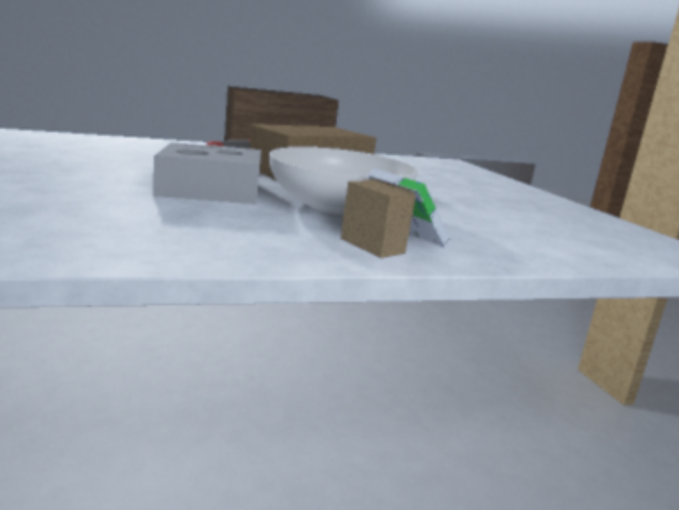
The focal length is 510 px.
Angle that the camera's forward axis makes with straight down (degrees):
70 deg
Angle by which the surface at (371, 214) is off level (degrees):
90 deg
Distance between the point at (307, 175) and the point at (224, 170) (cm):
13.7 cm
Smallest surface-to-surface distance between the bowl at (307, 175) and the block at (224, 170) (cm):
1.5 cm
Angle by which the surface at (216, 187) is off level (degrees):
90 deg
